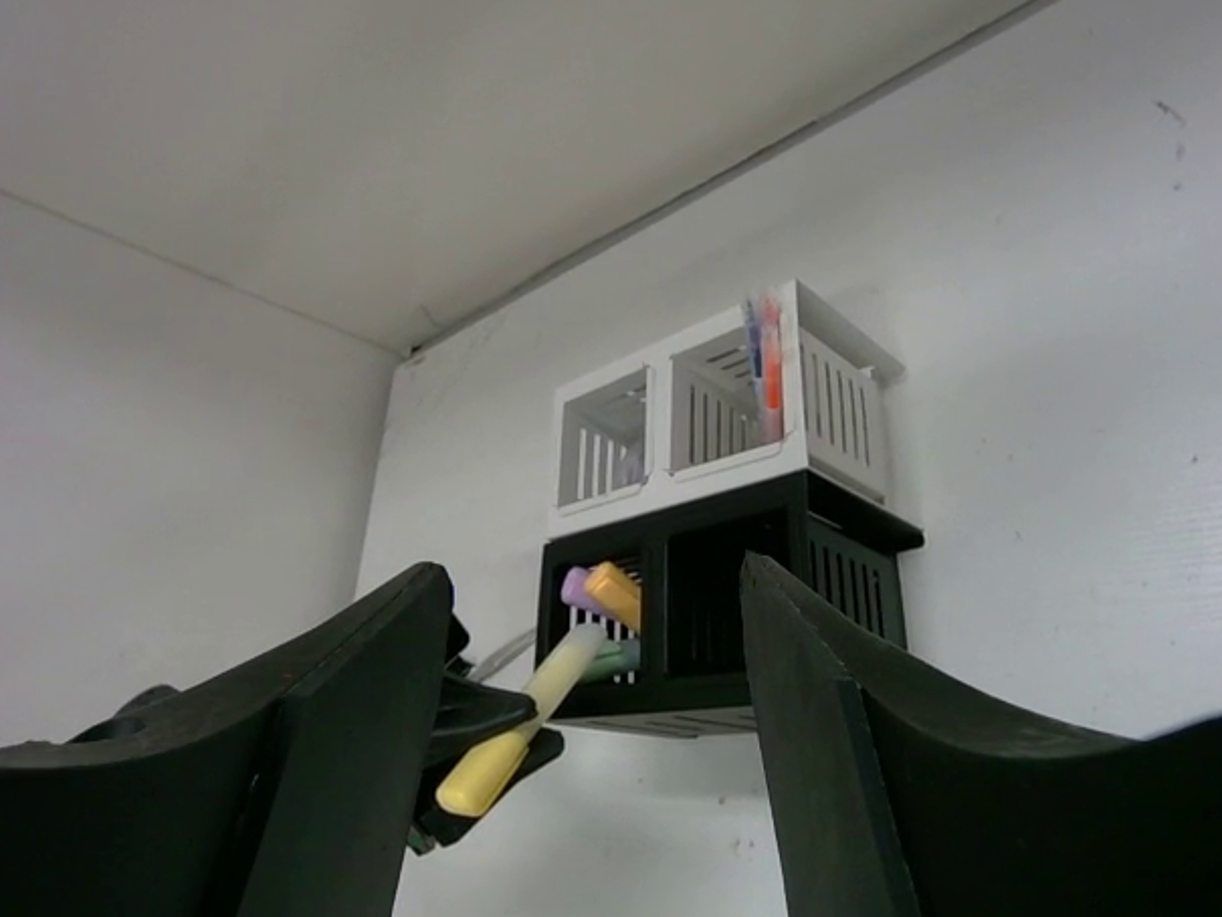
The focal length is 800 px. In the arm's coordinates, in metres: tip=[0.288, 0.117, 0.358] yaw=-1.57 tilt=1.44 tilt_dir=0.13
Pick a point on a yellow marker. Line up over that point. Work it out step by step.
Yellow marker: pixel (477, 780)
Where the gripper would land: (1126, 769)
Offset right in the image ≈ -0.204 m
Offset up in the image ≈ -0.003 m
Image right, in the arm's axes = (cos(yaw), sin(yaw)) = (cos(-1.57), sin(-1.57)) = (0.001, -1.000)
Image up, in the arm's axes = (-sin(yaw), cos(yaw)) = (1.000, 0.001)
Move = offset right × image right + offset up × image up = -0.204 × (0.001, -1.000) + (-0.003) × (1.000, 0.001) = (-0.003, 0.204) m
New position = tip + move = (0.288, 0.117) + (-0.003, 0.204) = (0.285, 0.321) m
Distance to move = √((-0.003)² + 0.204²) = 0.204 m
Lined up already (within 0.02 m)? 0.204 ≥ 0.02, so no
